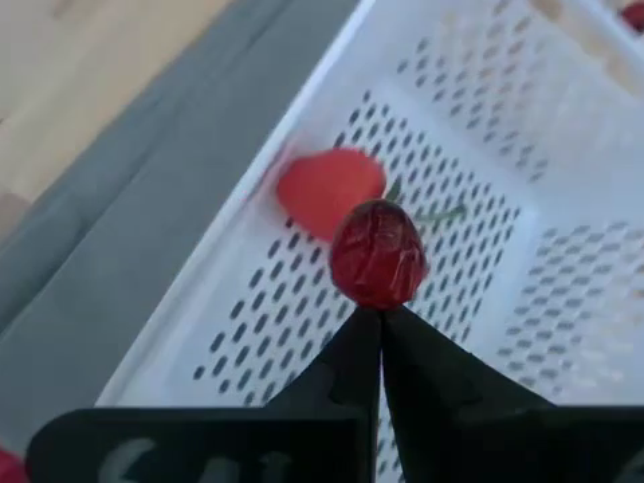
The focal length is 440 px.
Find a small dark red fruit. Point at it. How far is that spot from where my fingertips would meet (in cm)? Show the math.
Where the fingertips would meet: at (377, 321), depth ≈ 11.0 cm
Small dark red fruit: at (376, 255), depth ≈ 9.2 cm
Ahead = object depth - fingertip depth = 9.2 - 11.0 = -1.8 cm
Right of the fingertips ≈ -0.2 cm
Down from the fingertips ≈ -1.7 cm
Straight-line distance = sqrt(ahead^2 + right^2 + down^2) = sqrt((-1.8)^2 + (-0.2)^2 + (-1.7)^2) = 2.5 cm
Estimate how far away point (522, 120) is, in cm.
19.5
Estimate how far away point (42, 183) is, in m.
0.16
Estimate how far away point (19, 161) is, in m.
0.16
